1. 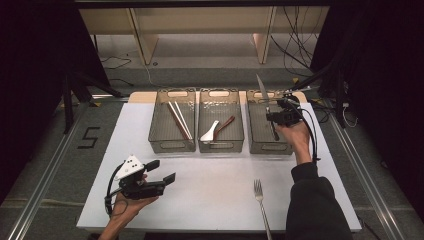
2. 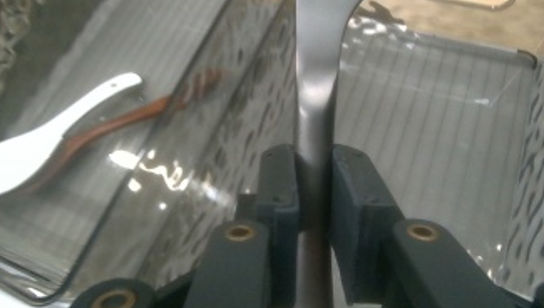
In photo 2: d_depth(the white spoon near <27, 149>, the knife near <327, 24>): 15.5cm
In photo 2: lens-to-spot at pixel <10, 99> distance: 27.2cm
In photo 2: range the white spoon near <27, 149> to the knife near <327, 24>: 23.5cm
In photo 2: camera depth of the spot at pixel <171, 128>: 18.1cm
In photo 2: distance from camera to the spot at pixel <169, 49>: 29.2cm
